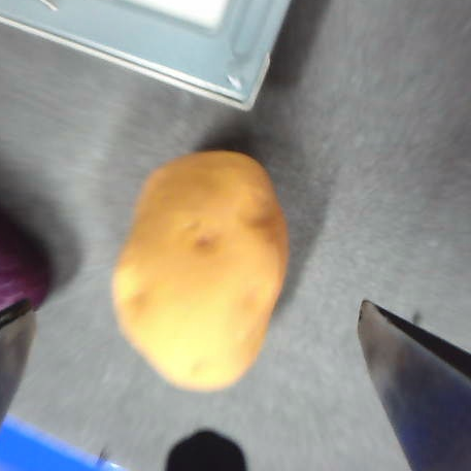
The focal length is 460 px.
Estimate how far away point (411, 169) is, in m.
0.194
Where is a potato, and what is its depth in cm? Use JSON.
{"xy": [198, 279], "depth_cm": 15.3}
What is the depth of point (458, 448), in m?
0.092
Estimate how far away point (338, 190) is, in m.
0.199
